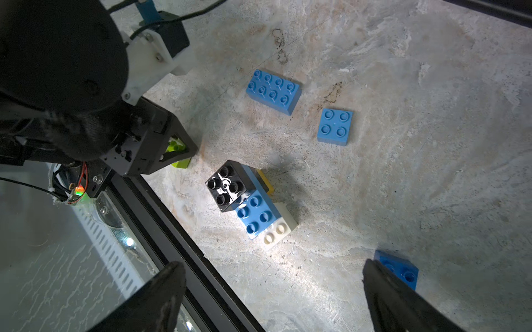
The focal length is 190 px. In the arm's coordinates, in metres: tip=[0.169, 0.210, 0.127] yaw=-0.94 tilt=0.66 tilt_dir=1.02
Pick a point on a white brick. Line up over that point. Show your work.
White brick: at (280, 230)
Going straight down, the gripper lands at: (302, 226)
Offset right in the picture ≈ -0.020 m
Offset up in the picture ≈ 0.001 m
Picture right, in the arm's axes = (cos(yaw), sin(yaw)) = (cos(-0.94), sin(-0.94)) = (0.590, -0.808)
Picture up, in the arm's axes = (-sin(yaw), cos(yaw)) = (0.808, 0.590)
Move = offset right · picture right + offset up · picture up = -0.020 · (0.590, -0.808) + 0.001 · (0.808, 0.590) = (-0.011, 0.017) m
Target = tip + move = (0.169, 0.210) + (-0.011, 0.017) = (0.158, 0.227) m
Distance to move = √((-0.011)² + 0.017²) = 0.02025 m
Lined up to begin with (within 0.02 m)? 0.02025 ≥ 0.02, so no
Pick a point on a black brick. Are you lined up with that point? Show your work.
Black brick: at (225, 185)
Going straight down, the gripper lands at: (302, 226)
Offset right in the picture ≈ -0.060 m
Offset up in the picture ≈ 0.042 m
Picture right, in the arm's axes = (cos(yaw), sin(yaw)) = (cos(-0.94), sin(-0.94)) = (0.590, -0.808)
Picture up, in the arm's axes = (-sin(yaw), cos(yaw)) = (0.808, 0.590)
Move = offset right · picture right + offset up · picture up = -0.060 · (0.590, -0.808) + 0.042 · (0.808, 0.590) = (-0.001, 0.073) m
Target = tip + move = (0.169, 0.210) + (-0.001, 0.073) = (0.168, 0.283) m
Distance to move = √((-0.001)² + 0.073²) = 0.073 m
Lined up (within 0.02 m)? 0.073 ≥ 0.02, so no
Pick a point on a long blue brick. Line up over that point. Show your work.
Long blue brick: at (256, 214)
Going straight down, the gripper lands at: (302, 226)
Offset right in the picture ≈ -0.035 m
Offset up in the picture ≈ 0.018 m
Picture right, in the arm's axes = (cos(yaw), sin(yaw)) = (cos(-0.94), sin(-0.94)) = (0.590, -0.808)
Picture up, in the arm's axes = (-sin(yaw), cos(yaw)) = (0.808, 0.590)
Move = offset right · picture right + offset up · picture up = -0.035 · (0.590, -0.808) + 0.018 · (0.808, 0.590) = (-0.006, 0.039) m
Target = tip + move = (0.169, 0.210) + (-0.006, 0.039) = (0.163, 0.249) m
Distance to move = √((-0.006)² + 0.039²) = 0.039 m
Lined up to begin with (within 0.02 m)? 0.039 ≥ 0.02, so no
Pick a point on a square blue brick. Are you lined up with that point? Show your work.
Square blue brick: at (334, 126)
Going straight down, the gripper lands at: (302, 226)
Offset right in the picture ≈ 0.038 m
Offset up in the picture ≈ 0.102 m
Picture right, in the arm's axes = (cos(yaw), sin(yaw)) = (cos(-0.94), sin(-0.94)) = (0.590, -0.808)
Picture up, in the arm's axes = (-sin(yaw), cos(yaw)) = (0.808, 0.590)
Move = offset right · picture right + offset up · picture up = 0.038 · (0.590, -0.808) + 0.102 · (0.808, 0.590) = (0.105, 0.029) m
Target = tip + move = (0.169, 0.210) + (0.105, 0.029) = (0.274, 0.239) m
Distance to move = √(0.105² + 0.029²) = 0.109 m
Lined up (within 0.02 m)? 0.109 ≥ 0.02, so no
